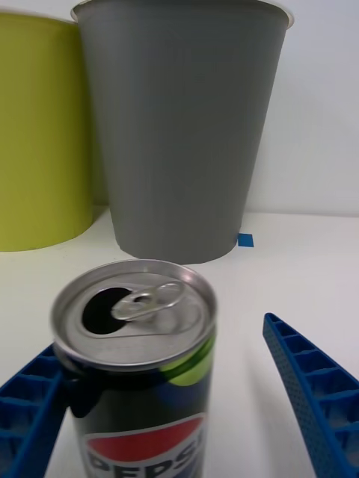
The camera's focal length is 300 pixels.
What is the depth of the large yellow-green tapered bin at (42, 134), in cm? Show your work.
Actual size ≈ 22.7 cm
Edge pixels: (45, 18), (45, 246)
Size in the image = 246 - 18 = 228 px
Depth = focal length · actual size / size in the image = 300 · 22.7 / 228 = 29.9 cm
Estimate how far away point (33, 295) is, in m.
0.265
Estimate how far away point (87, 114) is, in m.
0.341
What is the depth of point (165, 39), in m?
0.209
